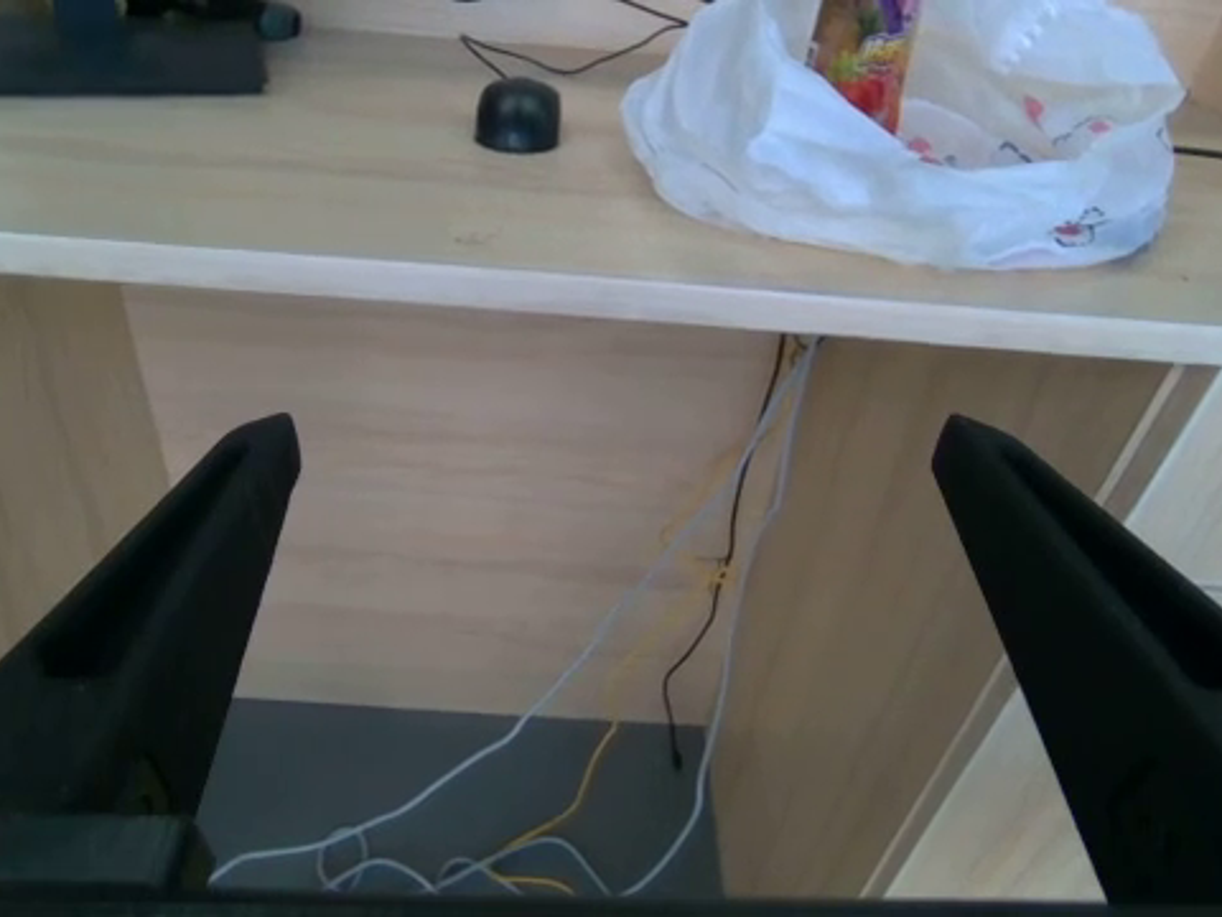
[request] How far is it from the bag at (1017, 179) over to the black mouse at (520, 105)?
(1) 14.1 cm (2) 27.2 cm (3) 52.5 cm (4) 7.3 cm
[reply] 2
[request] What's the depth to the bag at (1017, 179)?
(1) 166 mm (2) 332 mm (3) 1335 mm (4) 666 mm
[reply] 2
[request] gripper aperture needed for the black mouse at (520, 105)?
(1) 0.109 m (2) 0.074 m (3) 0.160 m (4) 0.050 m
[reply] 4
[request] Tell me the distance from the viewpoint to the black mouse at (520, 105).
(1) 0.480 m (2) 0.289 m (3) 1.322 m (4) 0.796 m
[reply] 1
